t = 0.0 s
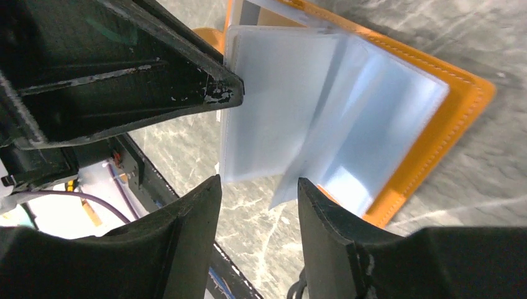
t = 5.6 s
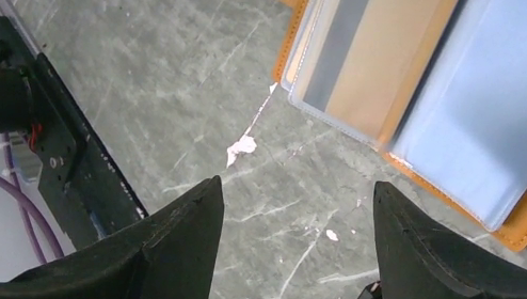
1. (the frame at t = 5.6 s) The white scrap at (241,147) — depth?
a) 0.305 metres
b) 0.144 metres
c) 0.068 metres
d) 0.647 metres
a) 0.305 metres
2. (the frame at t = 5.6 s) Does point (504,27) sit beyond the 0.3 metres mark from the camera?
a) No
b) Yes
a) No
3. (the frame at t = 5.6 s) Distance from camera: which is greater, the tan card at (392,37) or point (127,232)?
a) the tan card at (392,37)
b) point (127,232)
a) the tan card at (392,37)
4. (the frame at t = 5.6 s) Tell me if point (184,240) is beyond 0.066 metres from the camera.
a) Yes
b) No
a) Yes
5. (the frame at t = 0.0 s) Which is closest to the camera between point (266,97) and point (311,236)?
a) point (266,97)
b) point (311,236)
b) point (311,236)
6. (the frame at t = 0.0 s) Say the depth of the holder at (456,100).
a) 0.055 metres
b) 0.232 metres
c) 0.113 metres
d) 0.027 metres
c) 0.113 metres
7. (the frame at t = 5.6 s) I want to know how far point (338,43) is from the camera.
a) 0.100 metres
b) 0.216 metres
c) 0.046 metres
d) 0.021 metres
b) 0.216 metres
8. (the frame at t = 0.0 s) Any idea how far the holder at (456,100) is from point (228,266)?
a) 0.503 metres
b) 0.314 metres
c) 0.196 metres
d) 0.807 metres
b) 0.314 metres
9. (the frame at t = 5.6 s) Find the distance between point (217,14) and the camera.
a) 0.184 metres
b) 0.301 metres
b) 0.301 metres
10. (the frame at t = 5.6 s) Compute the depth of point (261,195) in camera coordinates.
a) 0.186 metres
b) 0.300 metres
b) 0.300 metres
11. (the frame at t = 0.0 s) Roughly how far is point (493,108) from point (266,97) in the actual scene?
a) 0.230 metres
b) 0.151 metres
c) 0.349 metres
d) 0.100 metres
d) 0.100 metres
